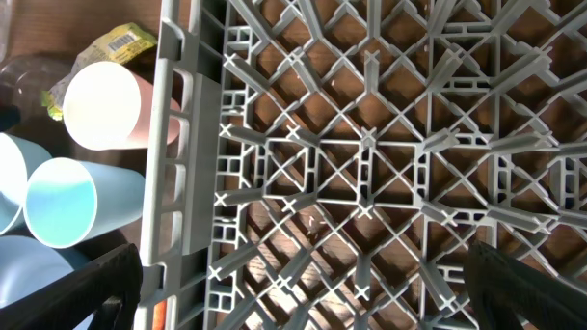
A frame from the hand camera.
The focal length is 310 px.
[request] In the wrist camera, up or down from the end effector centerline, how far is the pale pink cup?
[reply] Up 5 millimeters.
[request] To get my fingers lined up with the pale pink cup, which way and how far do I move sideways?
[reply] Left 170 millimeters.
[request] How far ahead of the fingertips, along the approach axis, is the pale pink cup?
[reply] 189 millimeters.
